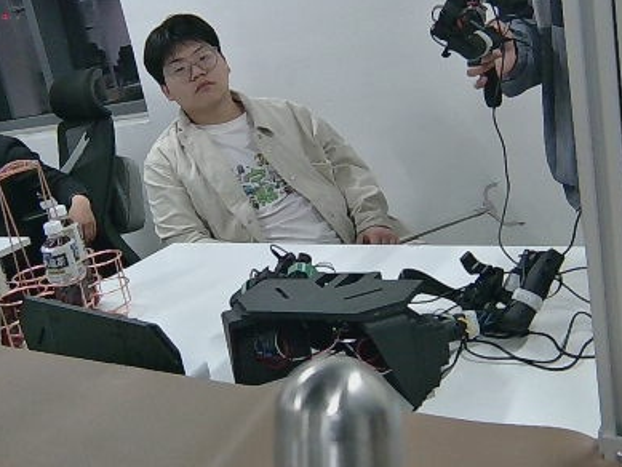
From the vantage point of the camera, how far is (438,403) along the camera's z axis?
2.982 feet

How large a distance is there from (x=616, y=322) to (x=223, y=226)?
1.438 m

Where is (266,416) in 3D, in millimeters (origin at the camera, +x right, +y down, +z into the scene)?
(-45, 185, 747)

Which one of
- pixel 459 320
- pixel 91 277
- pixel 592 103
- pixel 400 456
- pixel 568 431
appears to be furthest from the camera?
pixel 91 277

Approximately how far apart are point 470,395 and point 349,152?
1.281 m

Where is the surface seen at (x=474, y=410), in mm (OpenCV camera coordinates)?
(191, 208, 884)

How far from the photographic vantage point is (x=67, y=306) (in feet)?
3.452

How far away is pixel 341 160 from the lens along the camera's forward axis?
6.862 ft

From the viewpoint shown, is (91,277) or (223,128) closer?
(91,277)

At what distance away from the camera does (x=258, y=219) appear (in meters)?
1.908

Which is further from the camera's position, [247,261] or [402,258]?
[247,261]

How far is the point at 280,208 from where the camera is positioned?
193.5 cm

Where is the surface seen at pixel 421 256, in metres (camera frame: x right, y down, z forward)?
(0.203, 0.043, 1.380)

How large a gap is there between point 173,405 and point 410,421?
0.267 metres

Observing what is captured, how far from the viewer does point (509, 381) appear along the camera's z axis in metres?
0.928

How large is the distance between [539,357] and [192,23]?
1.299 meters

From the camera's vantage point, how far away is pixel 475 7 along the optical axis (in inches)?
49.33

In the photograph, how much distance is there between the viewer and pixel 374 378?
126mm

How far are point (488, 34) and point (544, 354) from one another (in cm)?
60.5

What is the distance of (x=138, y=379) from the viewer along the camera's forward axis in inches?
34.78

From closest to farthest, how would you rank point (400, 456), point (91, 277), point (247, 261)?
point (400, 456) → point (91, 277) → point (247, 261)

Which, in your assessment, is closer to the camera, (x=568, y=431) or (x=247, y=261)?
(x=568, y=431)

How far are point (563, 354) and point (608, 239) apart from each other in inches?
18.85
